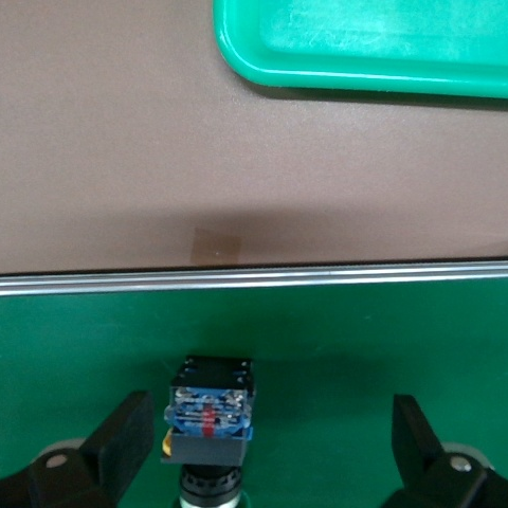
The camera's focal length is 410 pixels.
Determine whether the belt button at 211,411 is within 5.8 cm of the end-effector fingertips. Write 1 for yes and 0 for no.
1
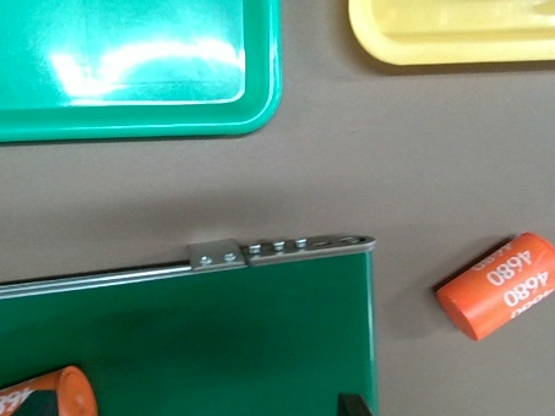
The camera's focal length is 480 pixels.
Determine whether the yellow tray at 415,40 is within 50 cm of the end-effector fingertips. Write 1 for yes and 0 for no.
1
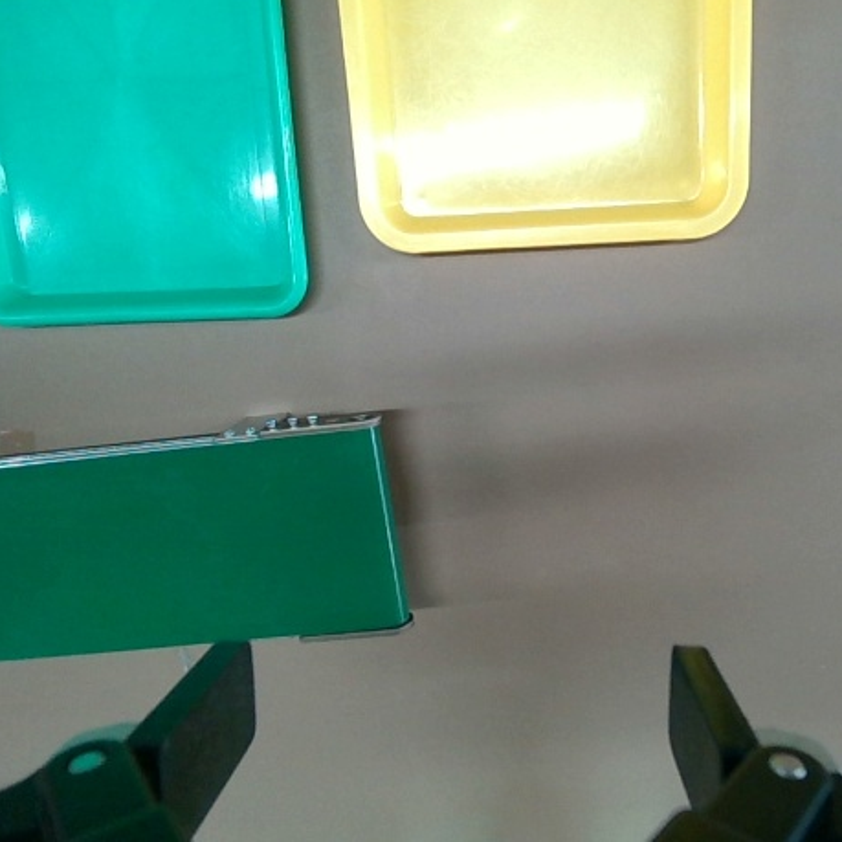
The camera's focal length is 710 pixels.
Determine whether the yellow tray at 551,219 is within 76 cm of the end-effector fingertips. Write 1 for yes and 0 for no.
1
